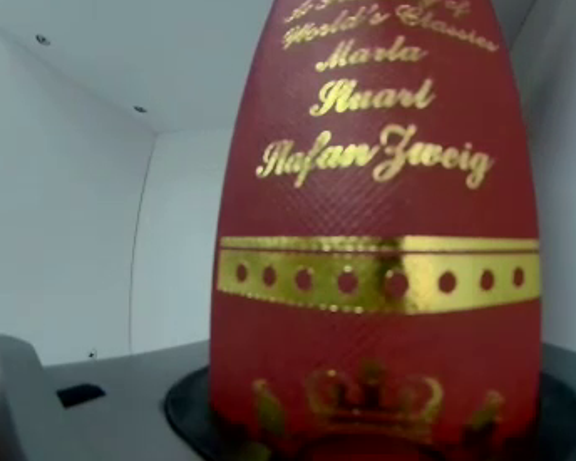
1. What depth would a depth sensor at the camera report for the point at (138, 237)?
29.7 centimetres.
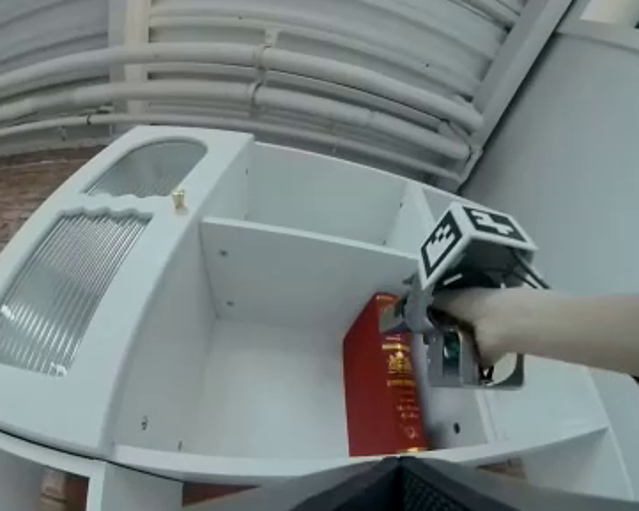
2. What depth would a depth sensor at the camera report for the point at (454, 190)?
140.9 centimetres.
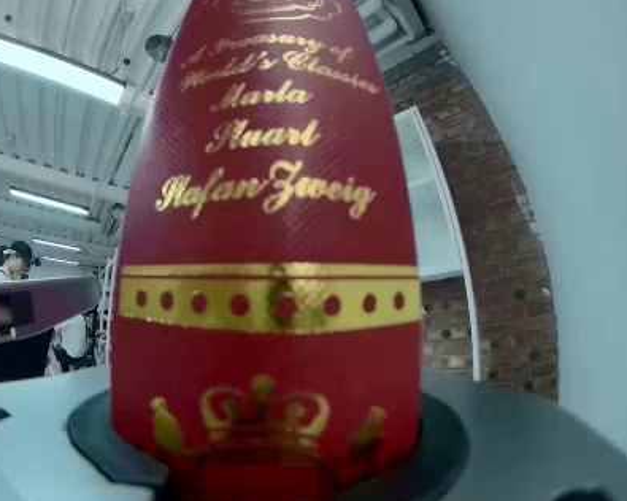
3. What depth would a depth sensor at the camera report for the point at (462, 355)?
91.1 centimetres.
